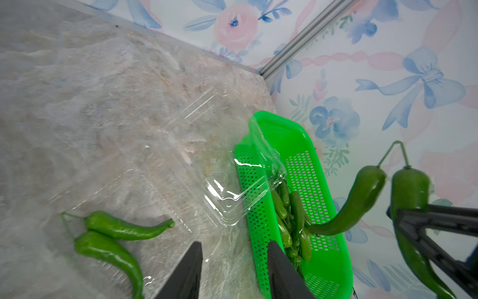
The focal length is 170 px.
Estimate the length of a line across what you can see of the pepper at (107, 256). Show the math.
Physical size ≈ 8.7 cm
Edges: (82, 235), (142, 284)
Size in the image = √((142 − 82)² + (284 − 235)²) = 77 px
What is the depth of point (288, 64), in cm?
62.8
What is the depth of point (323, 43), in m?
0.545
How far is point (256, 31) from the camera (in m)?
0.491
